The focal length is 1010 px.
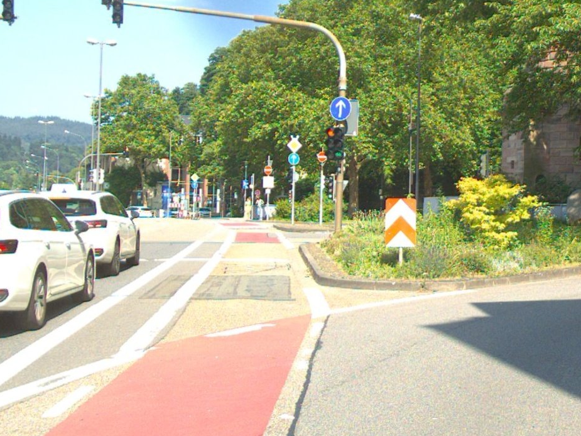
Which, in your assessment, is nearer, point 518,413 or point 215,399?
point 518,413

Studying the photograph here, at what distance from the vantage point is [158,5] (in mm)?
26721

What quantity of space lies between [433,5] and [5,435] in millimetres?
34567

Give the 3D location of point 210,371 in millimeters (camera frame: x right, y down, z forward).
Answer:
(-684, 1263, 8950)

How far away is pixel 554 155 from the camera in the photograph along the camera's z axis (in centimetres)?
5999

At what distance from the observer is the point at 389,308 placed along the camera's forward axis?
43.8 feet

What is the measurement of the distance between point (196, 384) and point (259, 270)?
38.2ft

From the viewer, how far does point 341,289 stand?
51.8ft

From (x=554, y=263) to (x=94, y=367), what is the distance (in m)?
11.2

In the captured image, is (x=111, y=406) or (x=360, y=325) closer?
(x=111, y=406)

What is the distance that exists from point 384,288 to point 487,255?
99.3 inches

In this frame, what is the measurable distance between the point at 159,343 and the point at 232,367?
1829 mm

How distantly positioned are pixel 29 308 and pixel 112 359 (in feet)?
6.71

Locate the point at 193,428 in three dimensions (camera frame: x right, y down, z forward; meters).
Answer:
(-0.64, 1.34, 6.96)

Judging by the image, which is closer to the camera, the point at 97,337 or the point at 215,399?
the point at 215,399

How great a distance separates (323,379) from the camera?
8.52 m

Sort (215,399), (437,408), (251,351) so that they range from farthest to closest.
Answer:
(251,351), (215,399), (437,408)

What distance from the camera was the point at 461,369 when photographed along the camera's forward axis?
8795mm

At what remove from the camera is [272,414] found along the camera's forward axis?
7225mm

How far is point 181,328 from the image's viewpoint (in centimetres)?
1168

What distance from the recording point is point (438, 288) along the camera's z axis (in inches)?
635

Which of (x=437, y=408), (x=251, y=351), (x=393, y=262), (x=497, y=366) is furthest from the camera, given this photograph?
(x=393, y=262)

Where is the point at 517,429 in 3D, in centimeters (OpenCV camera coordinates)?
(151, 134, 666)
